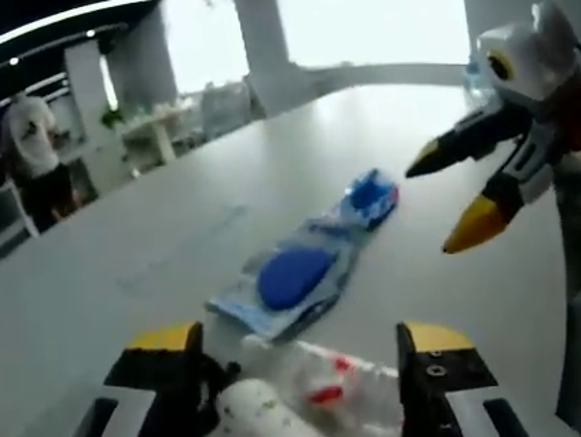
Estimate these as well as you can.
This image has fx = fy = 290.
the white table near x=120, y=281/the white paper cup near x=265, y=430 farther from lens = The white table.
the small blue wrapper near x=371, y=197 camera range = 49.5 centimetres.
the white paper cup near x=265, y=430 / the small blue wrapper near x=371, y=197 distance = 41.3 centimetres.
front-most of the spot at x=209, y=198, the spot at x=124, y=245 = The spot at x=124, y=245.
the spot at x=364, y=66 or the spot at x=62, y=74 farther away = The spot at x=62, y=74.
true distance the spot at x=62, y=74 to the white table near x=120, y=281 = 578.0 centimetres.
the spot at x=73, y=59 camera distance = 364.7 centimetres.
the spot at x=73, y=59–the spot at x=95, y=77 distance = 62.5 centimetres.
